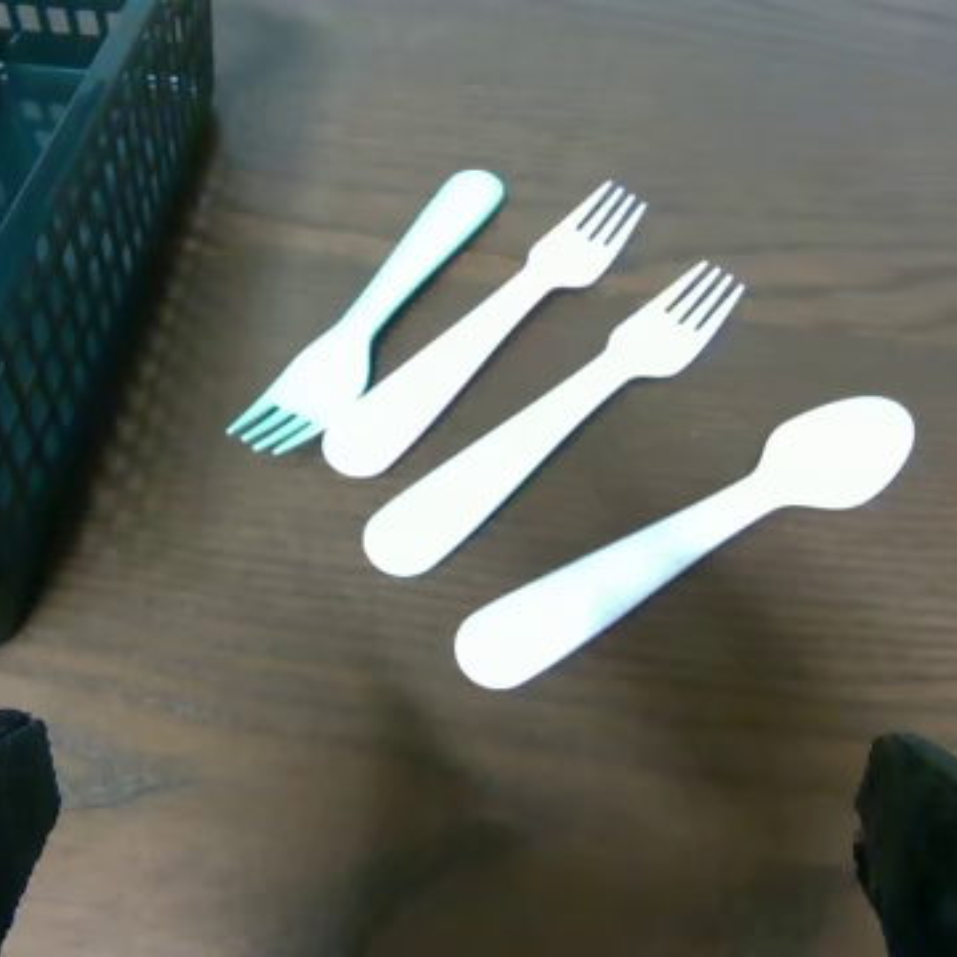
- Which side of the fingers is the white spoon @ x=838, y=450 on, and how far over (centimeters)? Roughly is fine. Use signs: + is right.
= 12
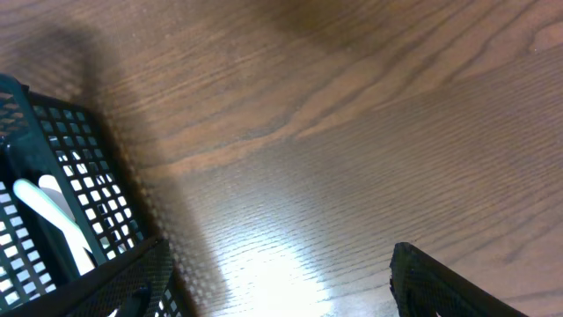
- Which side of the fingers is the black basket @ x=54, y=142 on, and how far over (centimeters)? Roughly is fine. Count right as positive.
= -17
